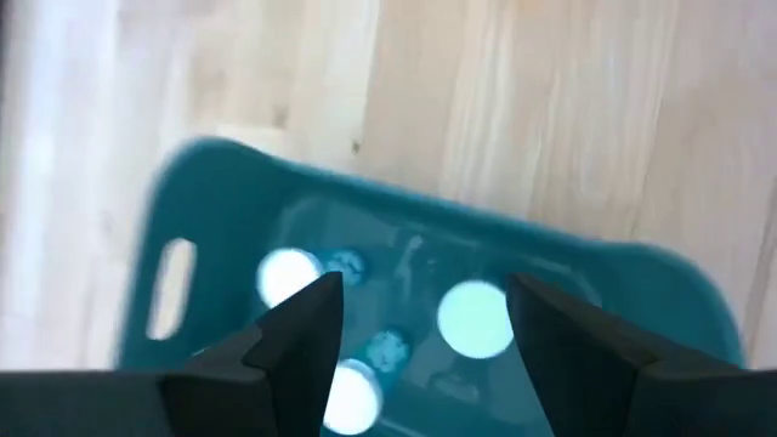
[request] I want to know how far the teal bin at (219, 193) is from the camera. In centimeters, please. Number only.
[reply] 17.5
[request] Relative to the gripper, how far over to the left or right is the teal bin at (219, 193) (centimeters)? Number only. Use signs: + is right.
[reply] -8.7
[request] How far vertically does the teal bin at (219, 193) sit from the gripper's forward line, in the gripper's own frame (centimeters)? Number only. Positive means down.
[reply] -0.8
